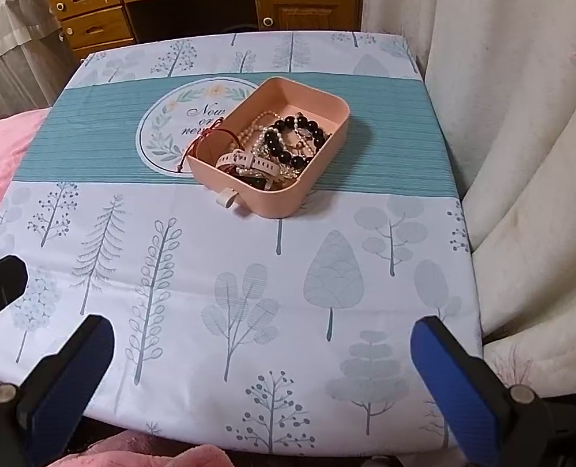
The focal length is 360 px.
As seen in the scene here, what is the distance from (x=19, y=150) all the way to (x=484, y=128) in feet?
3.09

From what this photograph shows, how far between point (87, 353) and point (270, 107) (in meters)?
0.43

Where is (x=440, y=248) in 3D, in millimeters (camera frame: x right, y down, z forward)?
(168, 18, 364)

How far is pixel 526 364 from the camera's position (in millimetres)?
223

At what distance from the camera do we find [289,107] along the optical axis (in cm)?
47.6

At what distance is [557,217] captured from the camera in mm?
199

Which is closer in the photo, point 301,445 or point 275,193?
point 301,445

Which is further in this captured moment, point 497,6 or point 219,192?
point 219,192

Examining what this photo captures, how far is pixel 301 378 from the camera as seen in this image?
307mm

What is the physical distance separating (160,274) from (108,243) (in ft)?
0.28

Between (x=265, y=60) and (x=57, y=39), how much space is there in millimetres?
1247

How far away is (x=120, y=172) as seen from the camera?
1.434 ft

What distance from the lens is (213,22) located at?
4.505 ft

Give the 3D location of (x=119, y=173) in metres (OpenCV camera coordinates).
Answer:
(-0.229, -0.080, 0.436)

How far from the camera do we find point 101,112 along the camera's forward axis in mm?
506

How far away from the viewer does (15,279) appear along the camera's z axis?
116 mm

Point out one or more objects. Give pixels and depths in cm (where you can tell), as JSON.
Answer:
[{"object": "jewelry", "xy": [273, 153], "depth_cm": 40.5}, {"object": "red cord", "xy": [204, 144]}]

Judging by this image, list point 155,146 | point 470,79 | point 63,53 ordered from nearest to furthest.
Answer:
point 470,79, point 155,146, point 63,53
